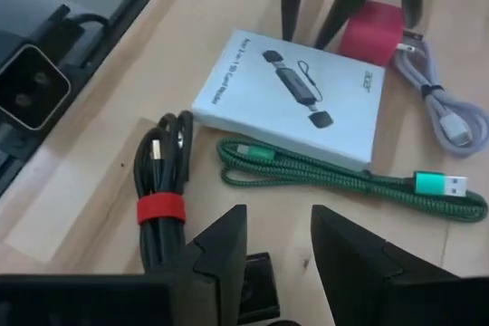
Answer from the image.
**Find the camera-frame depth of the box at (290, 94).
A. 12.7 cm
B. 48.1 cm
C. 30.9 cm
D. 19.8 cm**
D

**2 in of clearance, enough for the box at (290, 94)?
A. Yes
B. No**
B

